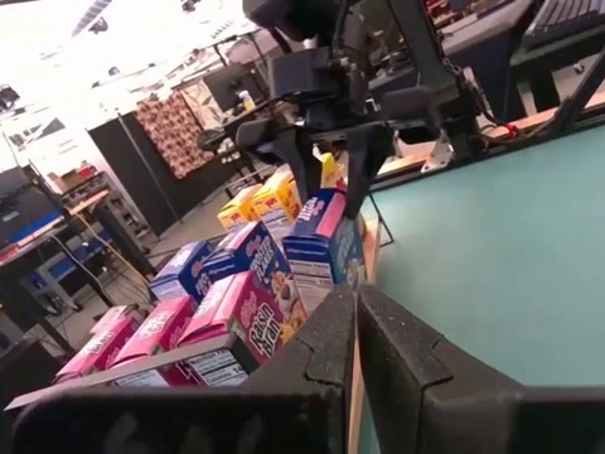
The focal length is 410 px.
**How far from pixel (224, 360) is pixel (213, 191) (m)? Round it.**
5.9 m

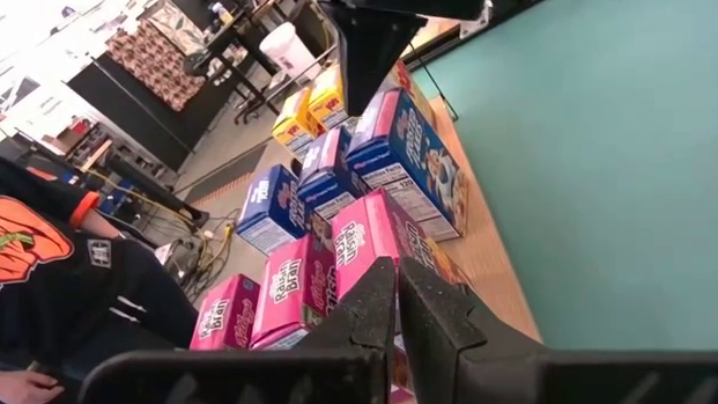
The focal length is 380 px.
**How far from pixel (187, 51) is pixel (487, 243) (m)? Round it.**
5.7 m

